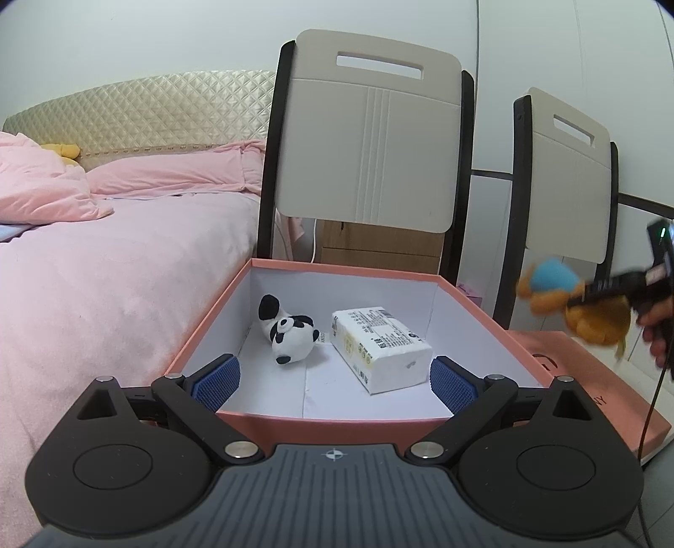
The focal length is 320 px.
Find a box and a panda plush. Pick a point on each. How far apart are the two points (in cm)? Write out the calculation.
Box: at (387, 356), depth ≈ 34.5 cm
Panda plush: at (291, 335), depth ≈ 37.6 cm
Difference in the image plane ≈ 11.3 cm
Depth difference = 37.6 − 34.5 = 3.1 cm
Distance = √(difference in the image plane² + depth difference²) = √(11.3² + 3.1²) = 11.7 cm
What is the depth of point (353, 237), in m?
0.93
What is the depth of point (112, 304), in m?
0.18
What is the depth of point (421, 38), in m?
1.09
